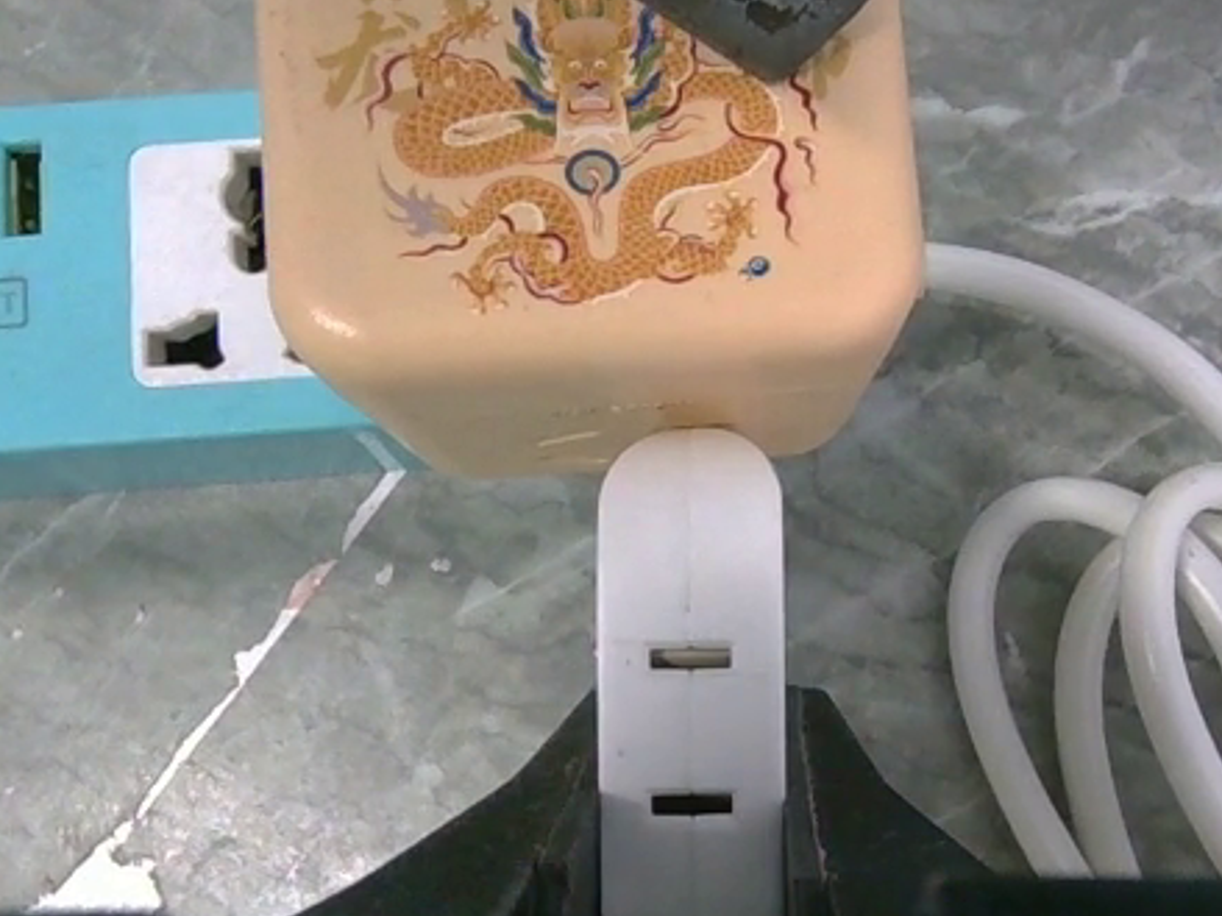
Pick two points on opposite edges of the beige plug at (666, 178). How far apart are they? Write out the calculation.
Real span: about 5.5 cm
Endpoints: (266, 192), (914, 170)
Span in the image = sqrt((914 - 266)^2 + (192 - 170)^2) = 648 px
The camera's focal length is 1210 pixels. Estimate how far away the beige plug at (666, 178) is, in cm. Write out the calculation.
Distance from the camera = focal length * real span / span in the image = 1210 * 5.5 / 648 = 10.3 cm
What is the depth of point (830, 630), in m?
0.19
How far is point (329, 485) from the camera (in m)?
0.19
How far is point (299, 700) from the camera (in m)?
0.19
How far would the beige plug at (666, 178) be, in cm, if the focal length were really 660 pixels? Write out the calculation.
Distance from the camera = focal length * real span / span in the image = 660 * 5.5 / 648 = 5.6 cm
